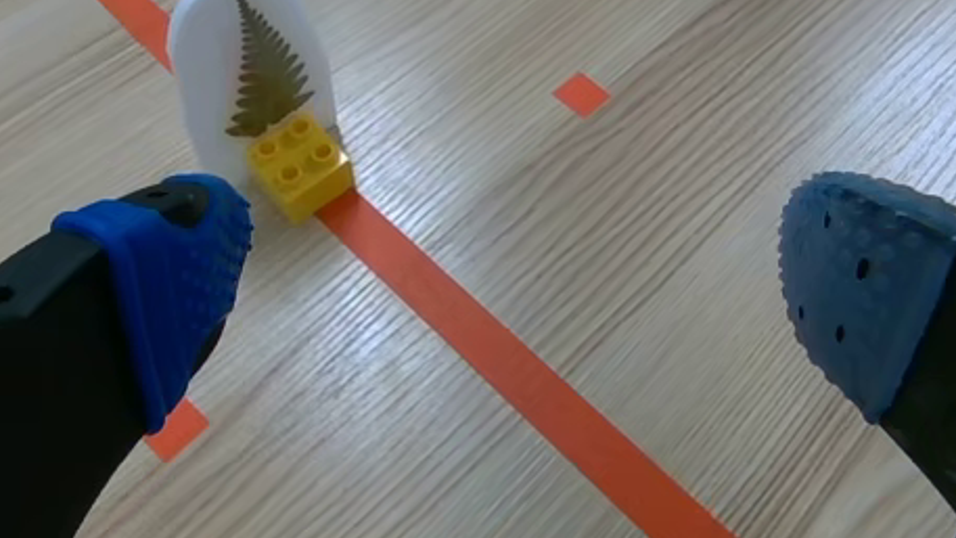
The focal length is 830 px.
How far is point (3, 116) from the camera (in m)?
0.38
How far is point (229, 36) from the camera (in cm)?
29.6
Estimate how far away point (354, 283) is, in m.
0.32
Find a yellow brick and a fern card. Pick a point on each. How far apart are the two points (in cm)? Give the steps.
Yellow brick: at (302, 166), depth ≈ 33.0 cm
Fern card: at (245, 51), depth ≈ 30.4 cm
Gap across the image ≈ 4.5 cm
Depth gap = 33.0 - 30.4 = 2.6 cm
Distance = sqrt(gap across the image^2 + depth gap^2) = sqrt(4.5^2 + 2.6^2) = 5.2 cm
